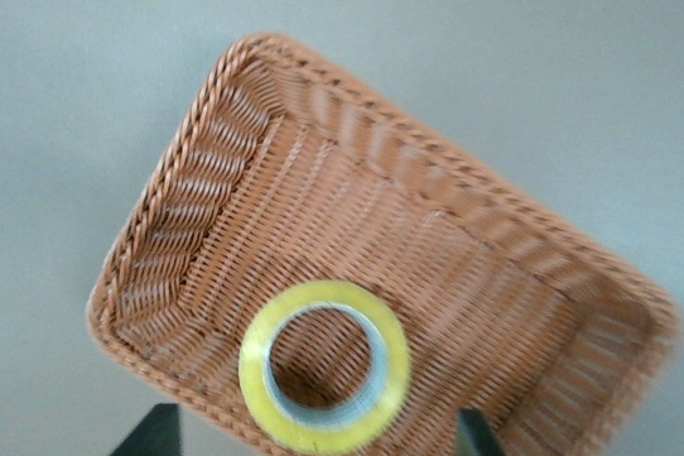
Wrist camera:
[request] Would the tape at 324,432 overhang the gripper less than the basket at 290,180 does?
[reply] Yes
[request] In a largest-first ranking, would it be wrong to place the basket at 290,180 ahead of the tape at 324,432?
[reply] No
